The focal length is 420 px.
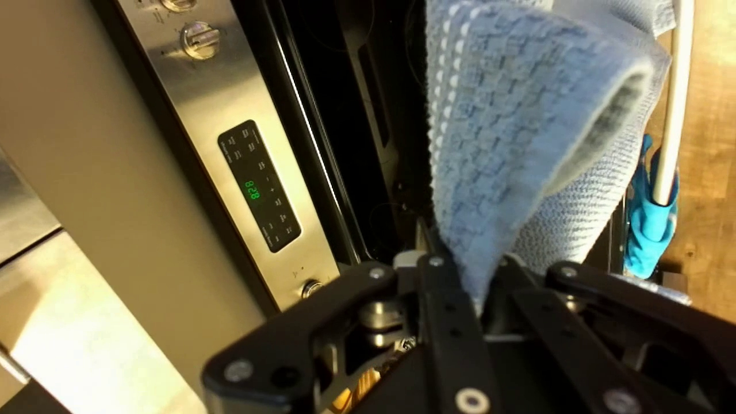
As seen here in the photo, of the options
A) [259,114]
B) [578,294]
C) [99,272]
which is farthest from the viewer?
[259,114]

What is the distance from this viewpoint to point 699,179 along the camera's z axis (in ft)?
4.680

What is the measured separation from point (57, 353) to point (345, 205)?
730 millimetres

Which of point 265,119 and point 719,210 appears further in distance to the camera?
point 719,210

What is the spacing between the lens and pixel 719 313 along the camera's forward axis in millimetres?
1658

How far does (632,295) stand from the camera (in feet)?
0.359

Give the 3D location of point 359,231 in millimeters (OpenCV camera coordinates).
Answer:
(-27, 56, 1010)

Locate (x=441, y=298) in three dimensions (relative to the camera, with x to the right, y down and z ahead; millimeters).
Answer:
(17, 22, 102)

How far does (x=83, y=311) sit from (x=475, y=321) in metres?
0.268

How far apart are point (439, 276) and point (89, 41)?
0.673 metres

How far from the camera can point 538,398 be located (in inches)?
3.14

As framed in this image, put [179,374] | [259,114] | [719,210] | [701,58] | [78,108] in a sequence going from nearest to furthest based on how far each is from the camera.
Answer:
[179,374] → [78,108] → [259,114] → [701,58] → [719,210]

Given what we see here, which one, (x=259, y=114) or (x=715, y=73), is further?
(x=715, y=73)

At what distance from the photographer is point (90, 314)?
0.267 meters

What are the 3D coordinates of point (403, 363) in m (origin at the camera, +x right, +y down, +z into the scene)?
(0.007, 0.034, 0.093)

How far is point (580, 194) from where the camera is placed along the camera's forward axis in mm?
150

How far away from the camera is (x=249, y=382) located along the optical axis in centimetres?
8.1

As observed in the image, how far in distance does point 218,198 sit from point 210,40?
24.2cm

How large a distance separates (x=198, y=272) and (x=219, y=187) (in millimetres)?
182

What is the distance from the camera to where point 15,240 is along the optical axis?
0.234 m

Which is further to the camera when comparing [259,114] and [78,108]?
[259,114]

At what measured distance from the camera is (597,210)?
0.495 ft

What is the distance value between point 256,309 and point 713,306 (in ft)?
5.800
